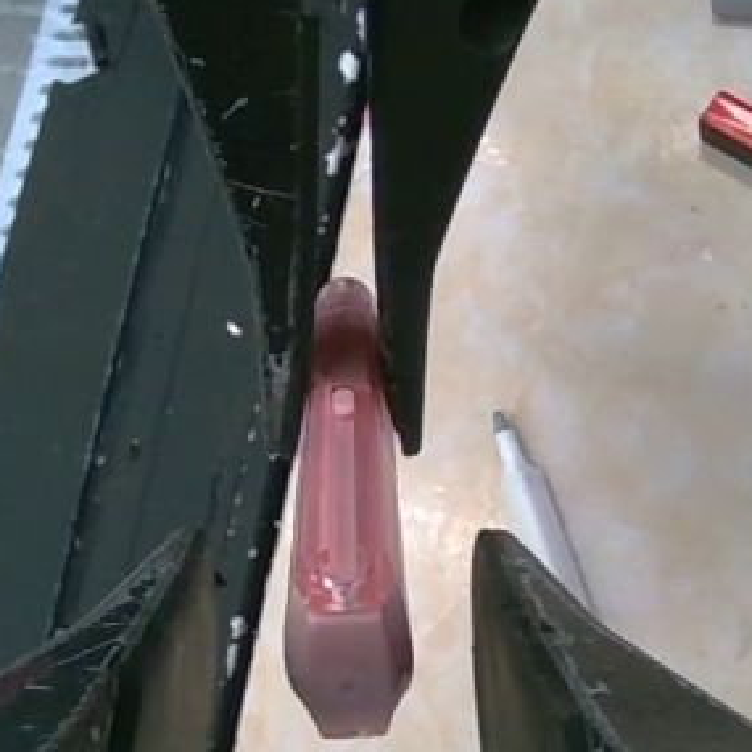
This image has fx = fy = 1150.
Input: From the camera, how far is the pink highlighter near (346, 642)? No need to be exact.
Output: about 123 mm
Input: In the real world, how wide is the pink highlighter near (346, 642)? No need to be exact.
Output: about 12 mm
